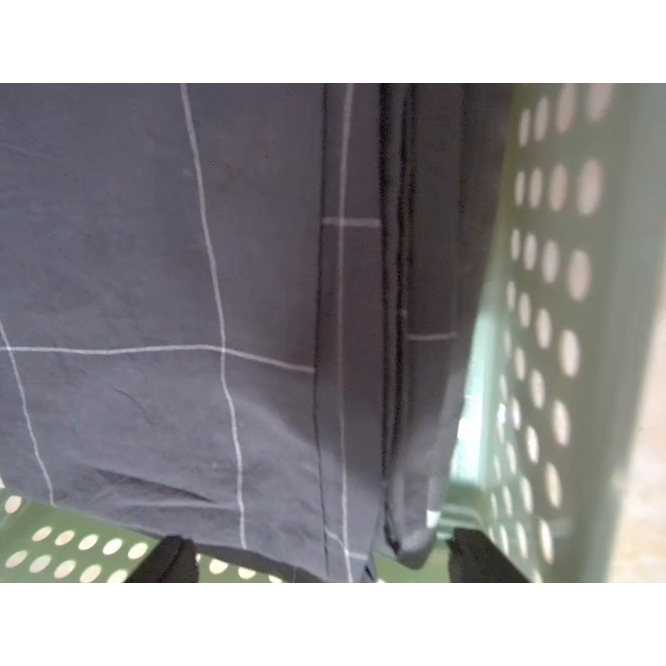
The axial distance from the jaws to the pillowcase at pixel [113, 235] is 62 mm.
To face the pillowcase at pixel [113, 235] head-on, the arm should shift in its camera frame up.
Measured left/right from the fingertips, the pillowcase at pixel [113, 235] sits 64 mm left.
